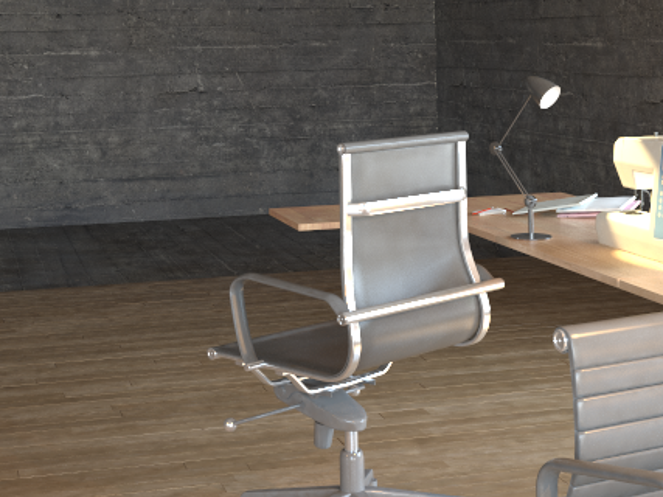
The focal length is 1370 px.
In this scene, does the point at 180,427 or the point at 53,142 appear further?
the point at 53,142

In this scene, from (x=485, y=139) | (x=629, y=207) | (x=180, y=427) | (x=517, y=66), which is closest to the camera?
(x=629, y=207)

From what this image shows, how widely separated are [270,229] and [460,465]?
18.3 feet

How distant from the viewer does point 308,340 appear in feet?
11.8

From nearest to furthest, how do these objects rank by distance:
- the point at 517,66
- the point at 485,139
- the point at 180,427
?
the point at 180,427
the point at 517,66
the point at 485,139

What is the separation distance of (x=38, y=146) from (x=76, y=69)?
623 millimetres

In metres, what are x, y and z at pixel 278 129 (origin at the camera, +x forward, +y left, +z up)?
(10.34, 0.40, 0.89)

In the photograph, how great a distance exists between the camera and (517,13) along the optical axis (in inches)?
353

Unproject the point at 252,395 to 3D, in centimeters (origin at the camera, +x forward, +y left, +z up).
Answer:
(497, 28, -51)

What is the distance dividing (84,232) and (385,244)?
665 cm

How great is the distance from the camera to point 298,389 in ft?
11.3

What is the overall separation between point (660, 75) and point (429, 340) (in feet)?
14.1

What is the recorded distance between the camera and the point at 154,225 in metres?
9.90

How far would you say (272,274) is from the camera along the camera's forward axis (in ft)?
24.2

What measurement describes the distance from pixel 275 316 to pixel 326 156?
430cm

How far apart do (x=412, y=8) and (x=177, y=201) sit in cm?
233

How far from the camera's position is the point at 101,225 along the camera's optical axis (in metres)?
9.96

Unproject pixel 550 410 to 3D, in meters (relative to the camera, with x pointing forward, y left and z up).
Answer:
(4.70, -0.72, -0.53)

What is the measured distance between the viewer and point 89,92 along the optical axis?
993 centimetres

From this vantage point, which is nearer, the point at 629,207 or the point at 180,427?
the point at 629,207

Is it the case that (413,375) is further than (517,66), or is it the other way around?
(517,66)

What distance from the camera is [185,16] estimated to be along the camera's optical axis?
10.0 metres

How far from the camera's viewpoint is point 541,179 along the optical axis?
29.0 feet
